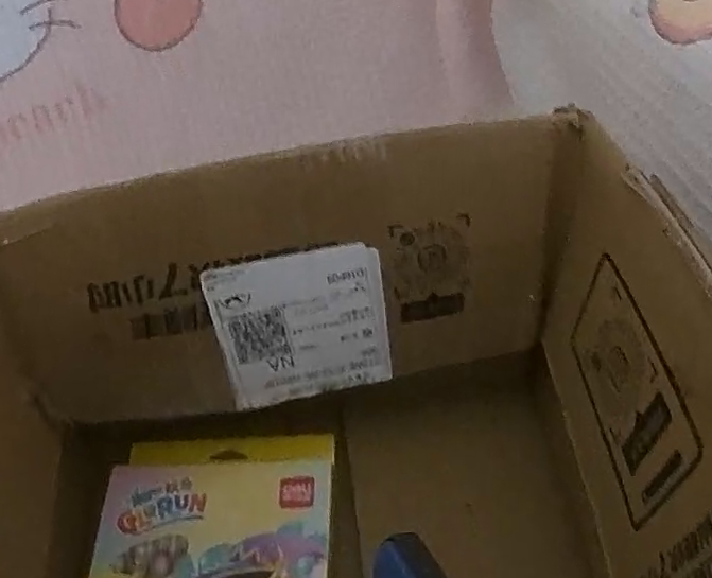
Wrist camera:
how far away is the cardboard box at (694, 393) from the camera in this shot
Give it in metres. ~0.204 metres.
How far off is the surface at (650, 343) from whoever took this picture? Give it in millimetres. ~232 millimetres.
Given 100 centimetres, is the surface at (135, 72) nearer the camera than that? Yes.
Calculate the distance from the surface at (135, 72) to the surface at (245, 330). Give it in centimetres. ~28.6 centimetres.
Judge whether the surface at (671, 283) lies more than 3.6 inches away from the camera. Yes.
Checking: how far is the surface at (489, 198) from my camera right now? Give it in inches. ~11.3 inches.
